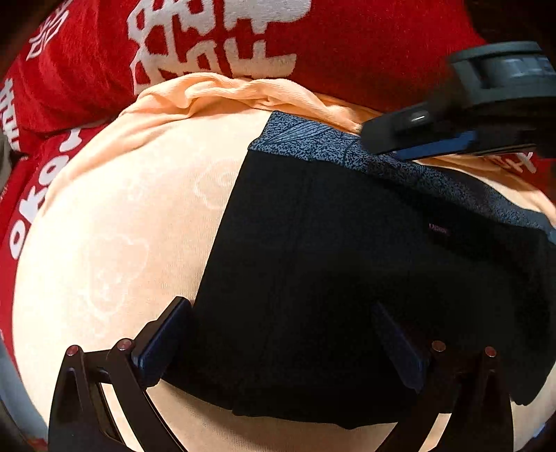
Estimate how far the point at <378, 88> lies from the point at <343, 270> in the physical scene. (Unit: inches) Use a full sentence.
The segment joining the point at <343, 270> and the point at <378, 88> has a length of 6.6 inches.
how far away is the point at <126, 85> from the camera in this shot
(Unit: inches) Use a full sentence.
The camera is separated from the point at <126, 85> by 6.2 inches.
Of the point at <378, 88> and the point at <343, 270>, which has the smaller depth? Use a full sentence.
Of the point at <378, 88> and the point at <343, 270>, the camera is closer to the point at <343, 270>.
